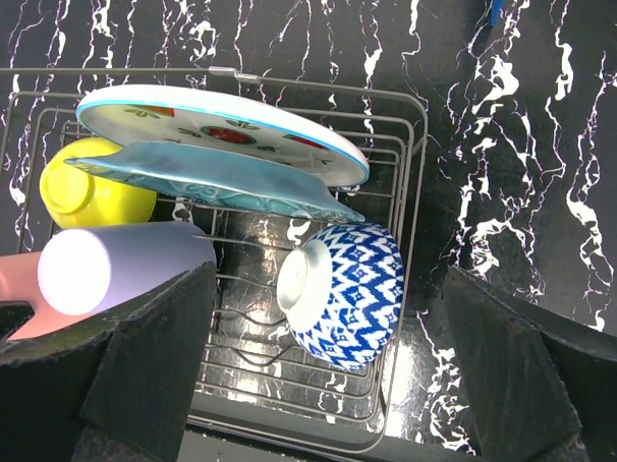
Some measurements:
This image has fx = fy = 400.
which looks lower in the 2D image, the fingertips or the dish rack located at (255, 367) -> The dish rack located at (255, 367) is lower in the 2D image.
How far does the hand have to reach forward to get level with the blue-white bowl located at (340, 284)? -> 5.9 centimetres ahead.
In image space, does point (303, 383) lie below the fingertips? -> Yes.
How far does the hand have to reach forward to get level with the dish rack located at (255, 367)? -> 6.6 centimetres ahead.
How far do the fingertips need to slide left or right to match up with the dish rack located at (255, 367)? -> It comes to 7.4 centimetres left.
